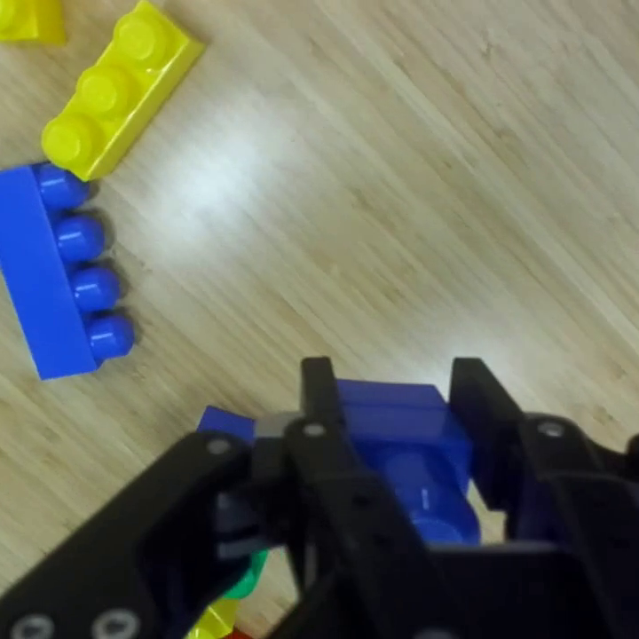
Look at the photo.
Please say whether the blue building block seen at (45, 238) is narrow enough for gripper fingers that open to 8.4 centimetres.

Yes

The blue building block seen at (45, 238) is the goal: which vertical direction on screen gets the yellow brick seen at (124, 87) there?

Down

